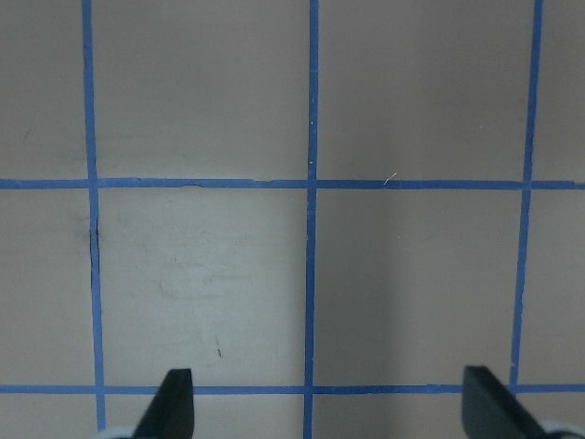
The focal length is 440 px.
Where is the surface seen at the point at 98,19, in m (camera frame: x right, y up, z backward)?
(-0.205, 0.212, -0.466)

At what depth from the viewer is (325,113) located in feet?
1.583

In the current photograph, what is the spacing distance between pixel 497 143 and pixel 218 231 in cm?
32.6

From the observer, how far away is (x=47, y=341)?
0.503m

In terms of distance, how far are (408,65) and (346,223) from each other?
184 mm

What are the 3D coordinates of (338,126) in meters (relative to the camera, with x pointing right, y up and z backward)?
(0.051, 0.102, -0.484)

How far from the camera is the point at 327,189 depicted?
492mm

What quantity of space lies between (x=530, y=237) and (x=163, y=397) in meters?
0.488

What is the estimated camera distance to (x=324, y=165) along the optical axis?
489mm

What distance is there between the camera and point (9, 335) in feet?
1.645

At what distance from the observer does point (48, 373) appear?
50.7 cm

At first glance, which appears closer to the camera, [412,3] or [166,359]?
[412,3]

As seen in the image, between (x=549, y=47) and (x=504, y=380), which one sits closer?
(x=549, y=47)

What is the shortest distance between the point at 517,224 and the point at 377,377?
238 millimetres

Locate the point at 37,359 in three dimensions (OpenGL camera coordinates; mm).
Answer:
(-291, -160, -505)

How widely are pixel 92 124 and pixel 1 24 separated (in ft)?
0.458

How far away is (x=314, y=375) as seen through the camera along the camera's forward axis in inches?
20.25

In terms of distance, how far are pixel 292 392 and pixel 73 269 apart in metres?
0.286

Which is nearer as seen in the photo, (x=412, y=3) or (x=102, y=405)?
(x=412, y=3)

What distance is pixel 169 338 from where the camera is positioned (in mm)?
506

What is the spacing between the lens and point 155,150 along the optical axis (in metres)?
0.483
